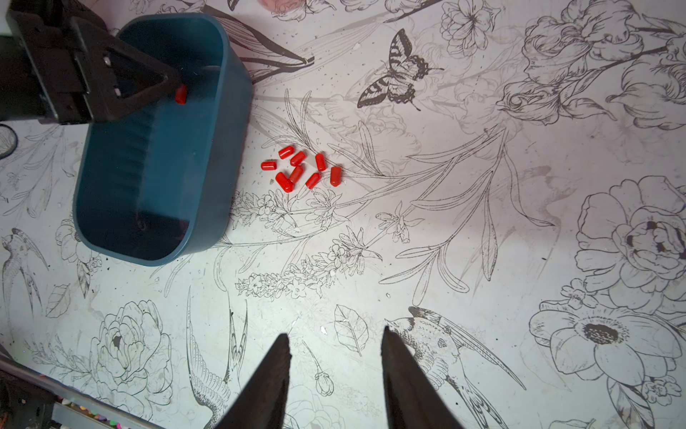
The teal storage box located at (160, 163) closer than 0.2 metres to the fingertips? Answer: no
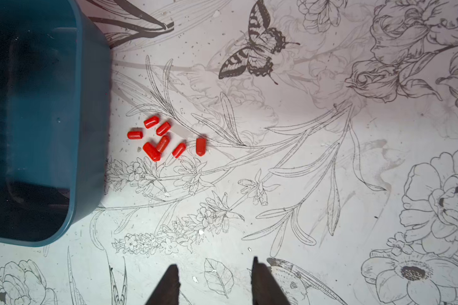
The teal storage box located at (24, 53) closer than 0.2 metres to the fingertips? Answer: no
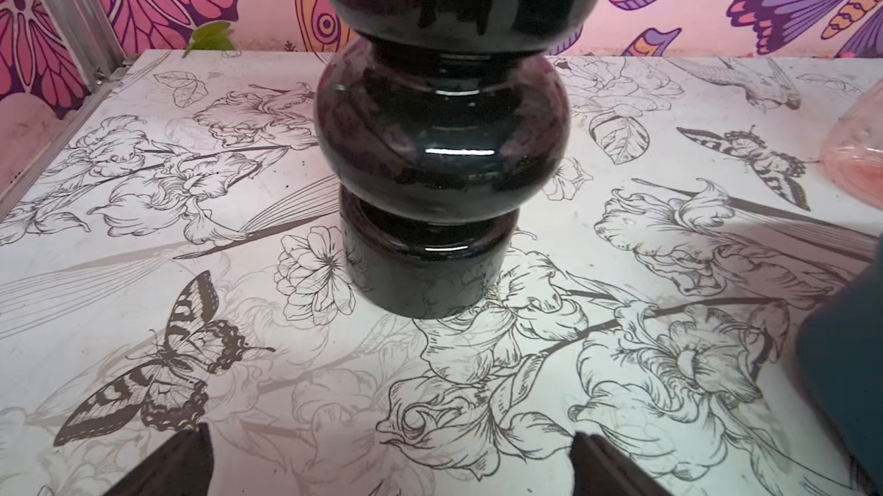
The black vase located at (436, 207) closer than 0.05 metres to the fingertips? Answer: no
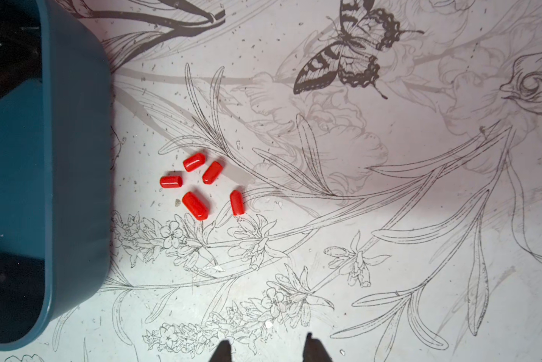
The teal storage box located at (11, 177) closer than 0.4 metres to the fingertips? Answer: yes
